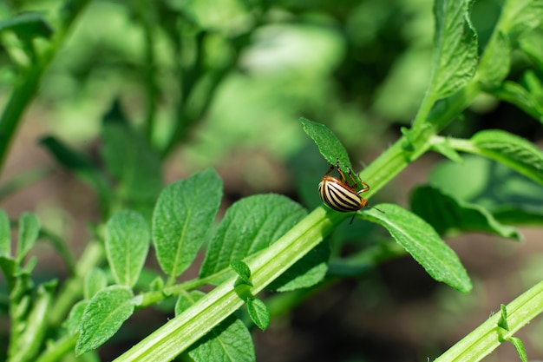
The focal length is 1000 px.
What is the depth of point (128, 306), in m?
0.186
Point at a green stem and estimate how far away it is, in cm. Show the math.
Position in the image: (290, 245)
Opposite edges: (115, 359), (477, 88)
Size in the image = sqrt((477 - 115)**2 + (359 - 88)**2) = 452 px
True size ~ 8.2 cm
Distance = focal length * true size / size in the image = 1000 * 8.2 / 452 = 18.1 cm
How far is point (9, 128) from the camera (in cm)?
24.2
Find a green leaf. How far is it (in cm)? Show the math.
Position in the image: (185, 220)
Opposite edges: (168, 282), (206, 169)
Size in the image = sqrt((206 - 168)**2 + (282 - 169)**2) = 119 px
True size ~ 2.3 cm
Distance = focal length * true size / size in the image = 1000 * 2.3 / 119 = 19.3 cm
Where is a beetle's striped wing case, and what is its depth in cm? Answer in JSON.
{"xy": [339, 195], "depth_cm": 18.4}
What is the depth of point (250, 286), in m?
0.179
